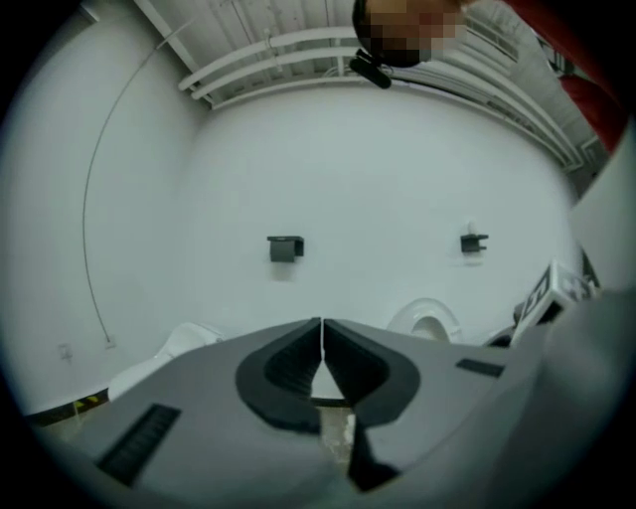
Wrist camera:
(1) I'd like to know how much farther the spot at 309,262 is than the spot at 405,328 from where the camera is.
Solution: 0.391m farther.
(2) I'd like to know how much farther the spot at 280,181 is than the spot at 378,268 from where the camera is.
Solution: 0.137m farther.
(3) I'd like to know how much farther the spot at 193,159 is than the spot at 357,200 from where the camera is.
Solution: 0.214m farther.
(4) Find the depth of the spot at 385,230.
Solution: About 0.777m from the camera.
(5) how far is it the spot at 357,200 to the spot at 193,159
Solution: Around 1.529m, point to point.
